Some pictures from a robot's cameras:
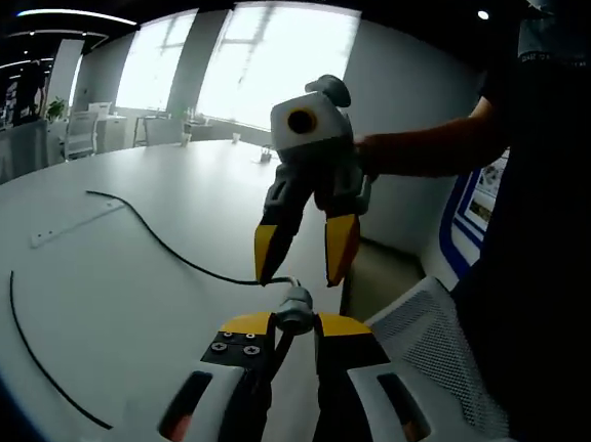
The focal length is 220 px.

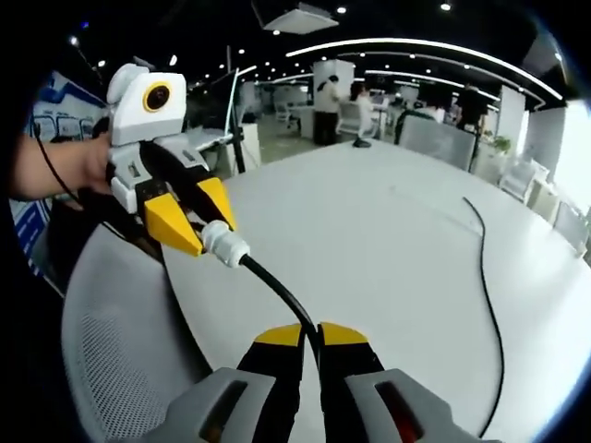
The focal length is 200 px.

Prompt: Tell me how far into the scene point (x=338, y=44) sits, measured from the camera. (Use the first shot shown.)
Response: 1.93 m

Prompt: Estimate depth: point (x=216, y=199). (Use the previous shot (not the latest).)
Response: 0.65 m

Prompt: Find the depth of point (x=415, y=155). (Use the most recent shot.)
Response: 0.85 m

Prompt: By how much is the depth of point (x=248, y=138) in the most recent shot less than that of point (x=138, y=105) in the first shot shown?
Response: 1.02 m

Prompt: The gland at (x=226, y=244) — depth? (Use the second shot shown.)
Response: 0.11 m

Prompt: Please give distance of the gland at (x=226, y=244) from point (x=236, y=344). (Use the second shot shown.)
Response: 0.19 m

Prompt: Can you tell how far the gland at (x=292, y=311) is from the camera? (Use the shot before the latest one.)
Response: 0.11 m

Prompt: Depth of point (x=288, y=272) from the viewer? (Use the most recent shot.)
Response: 0.31 m

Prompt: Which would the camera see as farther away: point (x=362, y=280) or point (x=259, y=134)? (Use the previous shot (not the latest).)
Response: point (x=259, y=134)

